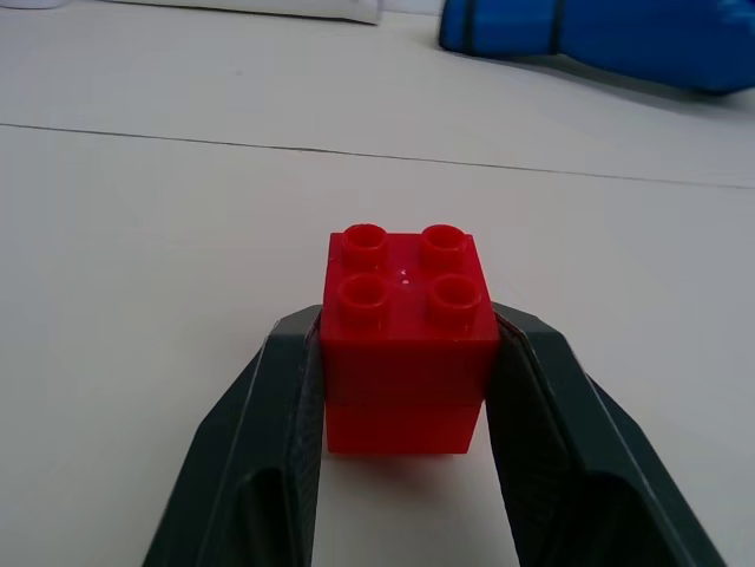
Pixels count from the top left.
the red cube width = 0.03 metres.
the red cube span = 0.05 metres.
